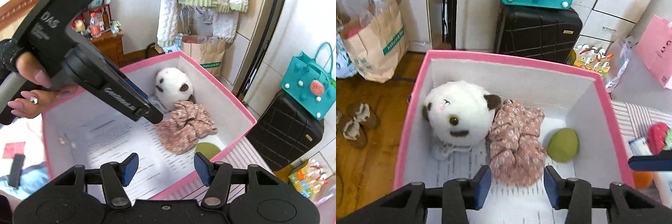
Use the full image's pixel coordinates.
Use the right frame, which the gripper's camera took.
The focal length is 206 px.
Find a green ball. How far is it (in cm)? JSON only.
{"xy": [562, 146], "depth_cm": 26.4}
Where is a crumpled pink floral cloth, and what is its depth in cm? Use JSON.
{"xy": [517, 150], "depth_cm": 25.0}
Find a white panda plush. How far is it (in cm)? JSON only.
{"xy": [459, 115], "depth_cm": 19.3}
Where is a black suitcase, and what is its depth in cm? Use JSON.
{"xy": [536, 32], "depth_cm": 78.5}
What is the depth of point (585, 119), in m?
0.257
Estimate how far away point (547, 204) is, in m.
0.246
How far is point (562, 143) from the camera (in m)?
0.263
